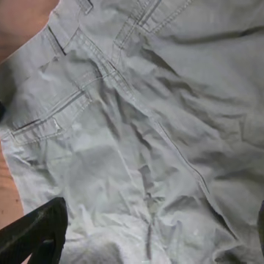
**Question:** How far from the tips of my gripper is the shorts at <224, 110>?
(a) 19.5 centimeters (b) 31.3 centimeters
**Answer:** a

